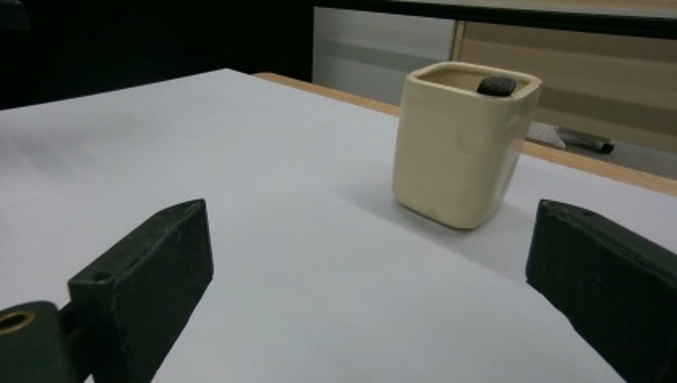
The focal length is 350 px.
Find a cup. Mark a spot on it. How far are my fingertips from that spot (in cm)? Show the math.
Where the fingertips would meet: at (365, 211), depth ≈ 11.2 cm
Cup: at (465, 144), depth ≈ 22.7 cm
Forward = object depth - fingertip depth = 22.7 - 11.2 = 11.5 cm
Right of the fingertips ≈ 7.5 cm
Down from the fingertips ≈ -3.7 cm
Straight-line distance = √(forward² + right² + down²) = √(11.5² + 7.5² + (-3.7)²) = 14.2 cm
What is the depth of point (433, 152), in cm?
24.5
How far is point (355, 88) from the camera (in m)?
1.778
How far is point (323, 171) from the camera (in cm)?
34.7
